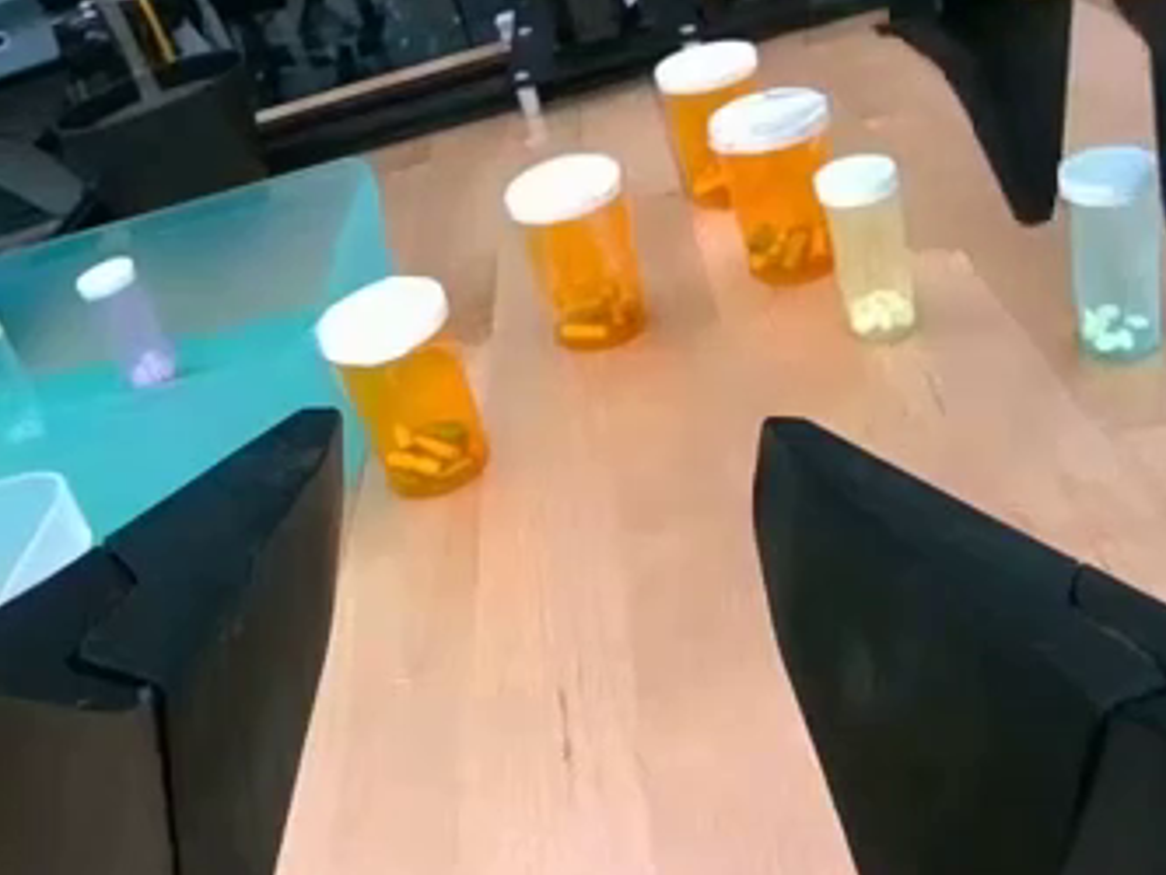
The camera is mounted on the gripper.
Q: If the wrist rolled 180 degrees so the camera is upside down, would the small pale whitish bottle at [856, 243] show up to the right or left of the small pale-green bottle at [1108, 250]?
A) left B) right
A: B)
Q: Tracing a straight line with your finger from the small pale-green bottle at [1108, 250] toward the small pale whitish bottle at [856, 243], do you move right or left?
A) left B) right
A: A)
